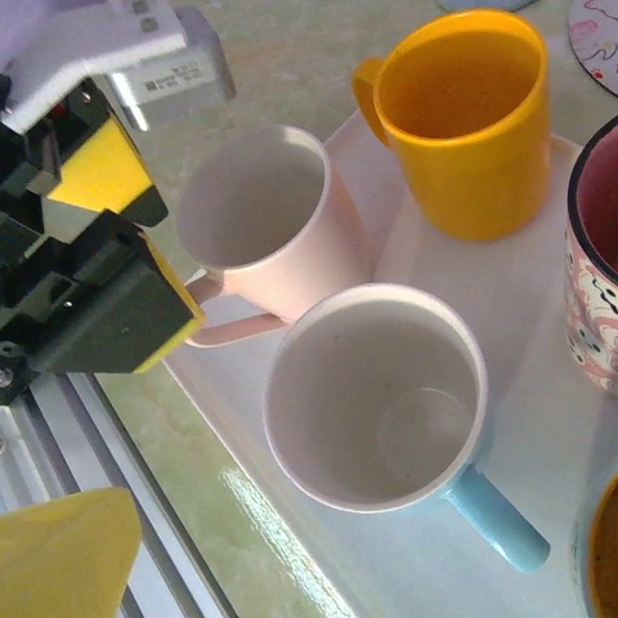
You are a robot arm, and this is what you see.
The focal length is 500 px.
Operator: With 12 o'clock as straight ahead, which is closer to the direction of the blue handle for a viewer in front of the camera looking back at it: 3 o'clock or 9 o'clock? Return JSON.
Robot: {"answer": "9 o'clock"}
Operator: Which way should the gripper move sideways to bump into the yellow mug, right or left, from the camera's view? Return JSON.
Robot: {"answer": "right"}
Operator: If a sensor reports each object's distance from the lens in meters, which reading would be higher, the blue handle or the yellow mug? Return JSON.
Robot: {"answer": "the yellow mug"}
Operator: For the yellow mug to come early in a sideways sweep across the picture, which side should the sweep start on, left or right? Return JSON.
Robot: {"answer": "right"}
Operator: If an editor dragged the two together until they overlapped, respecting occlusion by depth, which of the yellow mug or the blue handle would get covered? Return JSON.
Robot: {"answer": "the yellow mug"}
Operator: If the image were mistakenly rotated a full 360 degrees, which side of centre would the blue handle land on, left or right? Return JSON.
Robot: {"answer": "right"}
